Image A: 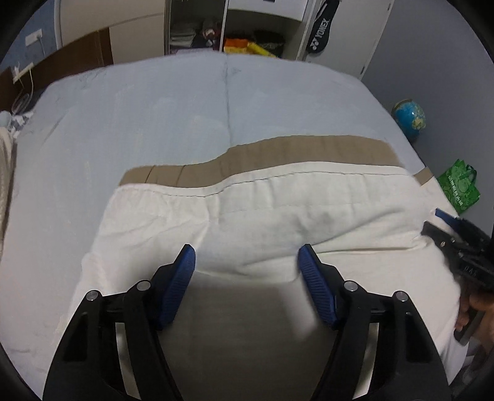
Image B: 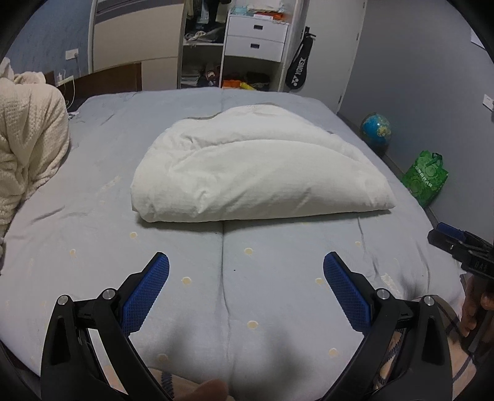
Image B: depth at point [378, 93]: 56.7 inches.
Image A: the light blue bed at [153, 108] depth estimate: 14.5 inches.
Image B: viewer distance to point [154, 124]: 23.1 inches.
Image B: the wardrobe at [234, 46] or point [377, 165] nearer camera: Point [377, 165].
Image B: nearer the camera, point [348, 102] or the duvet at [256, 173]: The duvet at [256, 173].
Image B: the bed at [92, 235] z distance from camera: 10.2 inches.
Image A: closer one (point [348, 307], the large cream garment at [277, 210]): Point [348, 307].
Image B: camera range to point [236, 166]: 11.3 inches.
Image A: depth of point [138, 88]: 16.3 inches.
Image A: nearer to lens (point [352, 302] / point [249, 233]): Point [352, 302].
